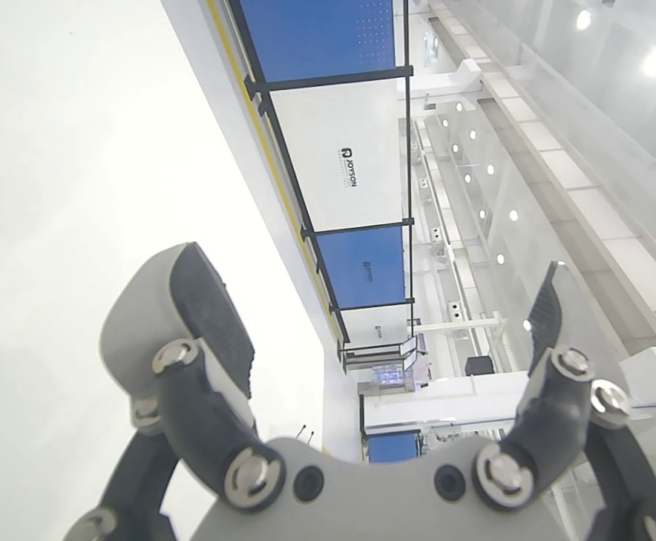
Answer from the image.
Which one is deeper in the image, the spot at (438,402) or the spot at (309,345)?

The spot at (438,402)

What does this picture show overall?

A two-fingered gripper is seen in a bright indoor facility with a row of blue and white panels in dark frames, white structures and ceiling lights.

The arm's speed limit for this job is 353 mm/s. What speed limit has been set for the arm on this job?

The arm's speed limit is set to 353 mm/s.

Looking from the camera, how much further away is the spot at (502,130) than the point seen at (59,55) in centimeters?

Around 410cm

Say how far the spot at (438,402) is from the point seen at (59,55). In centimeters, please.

Around 340cm

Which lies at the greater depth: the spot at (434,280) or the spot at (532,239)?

The spot at (434,280)

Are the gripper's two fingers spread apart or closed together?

The gripper's two fingers are spread apart.

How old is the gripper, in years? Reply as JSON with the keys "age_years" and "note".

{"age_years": null, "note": "The gripper's age can't be told from the photo."}

